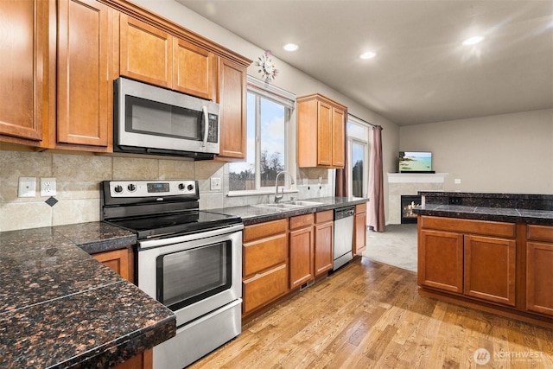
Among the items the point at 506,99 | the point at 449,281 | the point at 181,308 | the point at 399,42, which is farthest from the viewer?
the point at 506,99

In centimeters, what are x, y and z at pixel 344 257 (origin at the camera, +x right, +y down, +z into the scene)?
(87, 94, 359)

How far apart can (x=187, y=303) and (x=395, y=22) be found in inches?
118

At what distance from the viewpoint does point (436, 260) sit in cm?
269

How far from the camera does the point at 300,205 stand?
10.8ft

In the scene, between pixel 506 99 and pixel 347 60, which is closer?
pixel 347 60

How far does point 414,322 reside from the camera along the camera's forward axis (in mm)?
2314

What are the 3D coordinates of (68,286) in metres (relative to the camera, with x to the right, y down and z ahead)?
(-0.57, 0.28, 0.77)

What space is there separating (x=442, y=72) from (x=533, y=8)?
1507 mm

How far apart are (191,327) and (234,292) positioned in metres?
0.38

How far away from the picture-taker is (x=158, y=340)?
578 millimetres

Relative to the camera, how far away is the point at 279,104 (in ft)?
11.8

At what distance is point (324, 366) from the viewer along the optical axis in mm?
1775

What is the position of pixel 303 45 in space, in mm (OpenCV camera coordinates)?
(306, -1562, 3152)

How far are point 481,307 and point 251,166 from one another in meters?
2.61

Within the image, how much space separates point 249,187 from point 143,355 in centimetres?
240

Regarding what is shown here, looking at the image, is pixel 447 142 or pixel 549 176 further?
pixel 447 142

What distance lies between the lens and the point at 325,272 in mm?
3271

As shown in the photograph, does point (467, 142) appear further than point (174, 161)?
Yes

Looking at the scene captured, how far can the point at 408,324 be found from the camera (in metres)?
2.29

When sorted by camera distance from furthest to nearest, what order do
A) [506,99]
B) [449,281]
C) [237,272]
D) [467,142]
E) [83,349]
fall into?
[467,142] > [506,99] > [449,281] > [237,272] > [83,349]

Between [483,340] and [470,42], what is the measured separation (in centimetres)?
298

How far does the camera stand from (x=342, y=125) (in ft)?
13.5
